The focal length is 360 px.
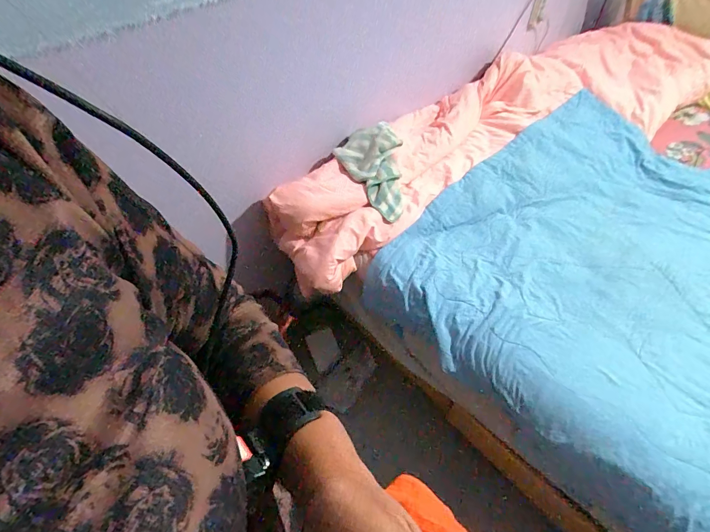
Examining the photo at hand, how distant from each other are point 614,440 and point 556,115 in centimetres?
124.0

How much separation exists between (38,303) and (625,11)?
2544 millimetres

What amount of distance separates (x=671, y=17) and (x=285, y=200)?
6.711 ft

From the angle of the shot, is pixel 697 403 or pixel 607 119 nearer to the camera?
pixel 697 403

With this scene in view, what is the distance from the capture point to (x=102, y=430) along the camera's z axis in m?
0.150

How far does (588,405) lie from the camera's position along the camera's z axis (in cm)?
79.2

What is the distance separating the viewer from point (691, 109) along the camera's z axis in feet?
5.163

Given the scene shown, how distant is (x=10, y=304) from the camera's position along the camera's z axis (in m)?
0.138

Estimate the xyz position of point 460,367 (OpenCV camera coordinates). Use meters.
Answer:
(0.271, 0.261, 0.931)

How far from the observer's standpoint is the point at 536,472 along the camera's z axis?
3.018ft

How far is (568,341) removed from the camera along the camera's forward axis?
2.953 feet

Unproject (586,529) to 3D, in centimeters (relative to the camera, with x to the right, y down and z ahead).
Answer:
(54.7, 62.3, 85.7)

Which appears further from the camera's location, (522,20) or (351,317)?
(522,20)

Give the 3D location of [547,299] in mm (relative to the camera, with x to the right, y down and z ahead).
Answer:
(516, 91, 972)

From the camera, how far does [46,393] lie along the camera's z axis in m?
0.139

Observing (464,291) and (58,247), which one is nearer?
(58,247)

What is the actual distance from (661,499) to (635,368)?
26.6 cm

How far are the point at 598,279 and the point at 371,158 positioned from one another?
0.728m

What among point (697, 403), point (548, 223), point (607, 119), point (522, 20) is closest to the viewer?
point (697, 403)

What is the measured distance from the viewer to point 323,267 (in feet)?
3.236

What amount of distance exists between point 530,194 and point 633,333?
0.525m

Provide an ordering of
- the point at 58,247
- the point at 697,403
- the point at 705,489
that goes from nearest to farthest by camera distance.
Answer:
the point at 58,247 → the point at 705,489 → the point at 697,403

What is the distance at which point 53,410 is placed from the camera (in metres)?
0.141
